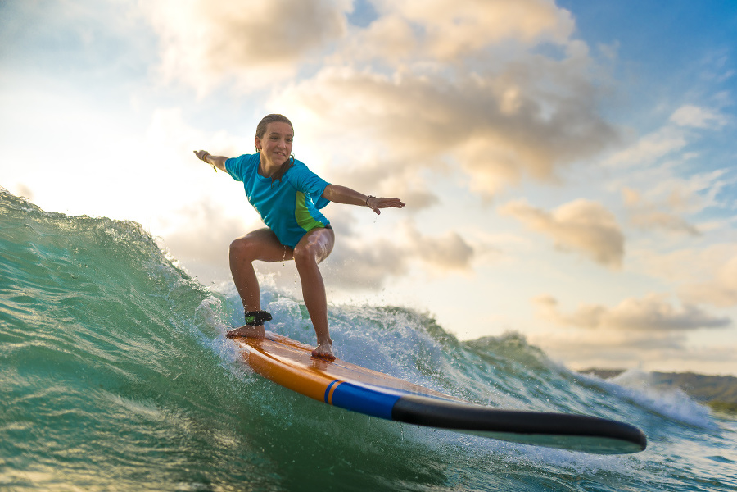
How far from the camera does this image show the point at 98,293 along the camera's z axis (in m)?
4.32

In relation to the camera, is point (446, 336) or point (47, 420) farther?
point (446, 336)

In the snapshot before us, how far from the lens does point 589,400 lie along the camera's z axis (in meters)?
9.02

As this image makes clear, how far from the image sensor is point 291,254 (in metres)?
4.41

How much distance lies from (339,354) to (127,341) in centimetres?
228

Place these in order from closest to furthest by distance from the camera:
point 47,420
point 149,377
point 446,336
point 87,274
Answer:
point 47,420 < point 149,377 < point 87,274 < point 446,336

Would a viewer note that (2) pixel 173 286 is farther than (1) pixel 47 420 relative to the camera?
Yes

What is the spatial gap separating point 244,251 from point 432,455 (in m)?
2.35

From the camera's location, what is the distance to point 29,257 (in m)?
4.49

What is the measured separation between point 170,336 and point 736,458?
630cm

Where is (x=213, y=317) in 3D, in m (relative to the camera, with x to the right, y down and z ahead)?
(-1.55, 0.71, 4.63)

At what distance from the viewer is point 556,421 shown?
210cm

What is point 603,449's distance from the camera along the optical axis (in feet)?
7.16

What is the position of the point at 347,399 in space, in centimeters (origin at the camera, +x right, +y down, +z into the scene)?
(-12, 87, 263)

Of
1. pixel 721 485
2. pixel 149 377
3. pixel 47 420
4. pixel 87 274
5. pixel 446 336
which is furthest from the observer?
pixel 446 336

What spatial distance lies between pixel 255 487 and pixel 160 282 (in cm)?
362

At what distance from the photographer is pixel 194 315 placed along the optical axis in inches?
183

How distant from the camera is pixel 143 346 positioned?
3.67 metres

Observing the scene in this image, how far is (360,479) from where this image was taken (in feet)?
8.32

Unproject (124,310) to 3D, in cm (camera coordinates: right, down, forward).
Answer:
(-221, 58, 421)

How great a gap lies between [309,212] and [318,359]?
129 centimetres

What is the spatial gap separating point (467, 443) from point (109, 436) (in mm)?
2473

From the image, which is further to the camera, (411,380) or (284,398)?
(411,380)
